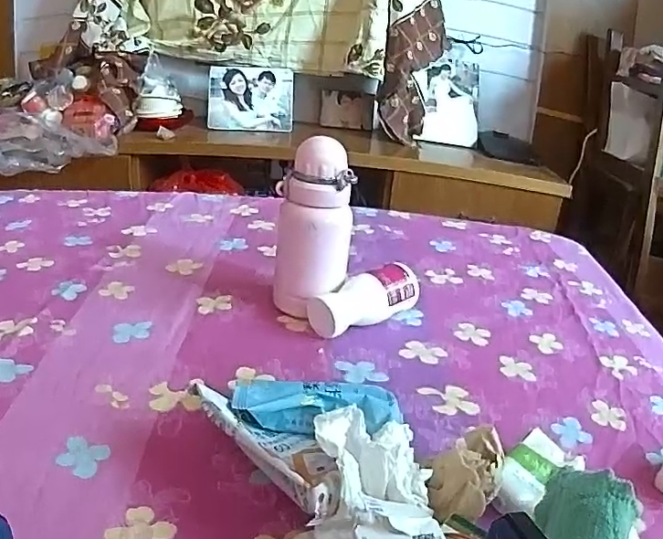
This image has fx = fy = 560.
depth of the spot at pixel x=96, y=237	0.690 meters.
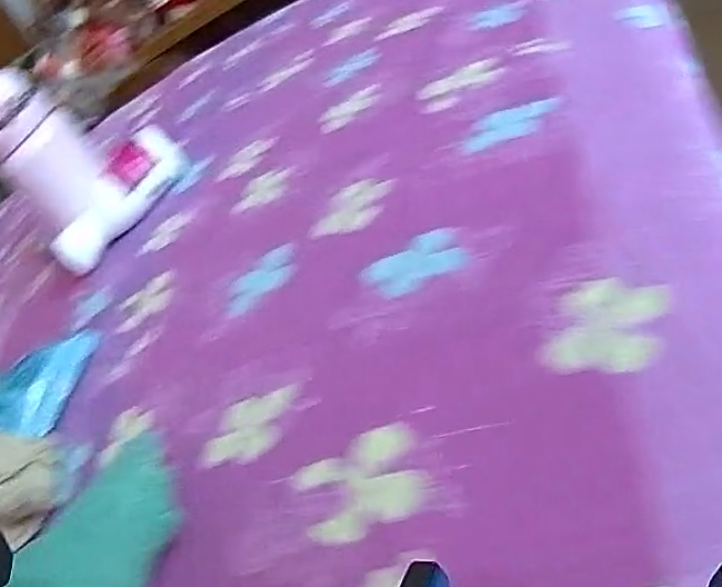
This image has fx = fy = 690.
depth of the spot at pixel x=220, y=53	0.774 meters.
